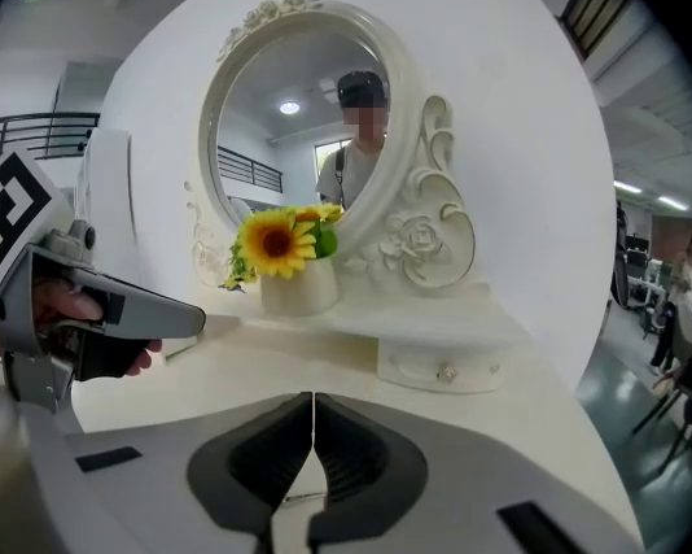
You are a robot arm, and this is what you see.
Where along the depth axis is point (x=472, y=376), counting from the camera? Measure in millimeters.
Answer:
203mm
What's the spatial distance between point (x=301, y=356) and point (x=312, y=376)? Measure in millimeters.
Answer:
63mm
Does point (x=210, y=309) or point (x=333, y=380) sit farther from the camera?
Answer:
point (x=210, y=309)
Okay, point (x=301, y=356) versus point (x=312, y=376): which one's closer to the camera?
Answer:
point (x=312, y=376)
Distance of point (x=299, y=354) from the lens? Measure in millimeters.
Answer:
324mm
